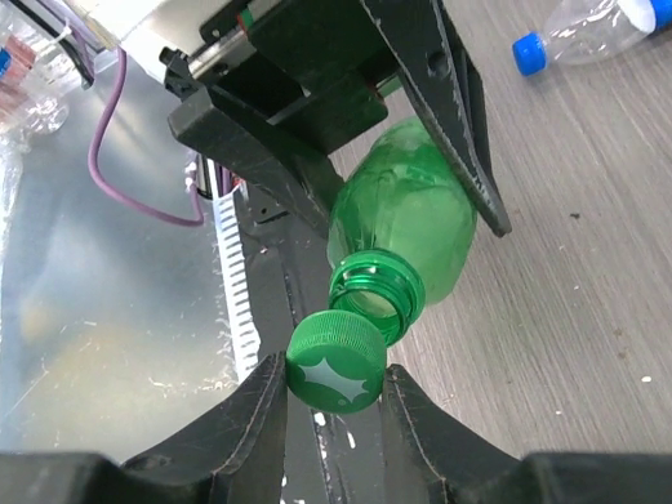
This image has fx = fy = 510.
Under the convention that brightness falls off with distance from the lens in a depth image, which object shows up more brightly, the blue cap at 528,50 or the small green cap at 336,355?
the small green cap
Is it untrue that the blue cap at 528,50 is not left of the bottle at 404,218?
no
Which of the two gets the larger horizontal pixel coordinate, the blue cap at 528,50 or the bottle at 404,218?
the blue cap
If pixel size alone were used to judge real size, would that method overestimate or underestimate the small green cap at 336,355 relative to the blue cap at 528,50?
overestimate
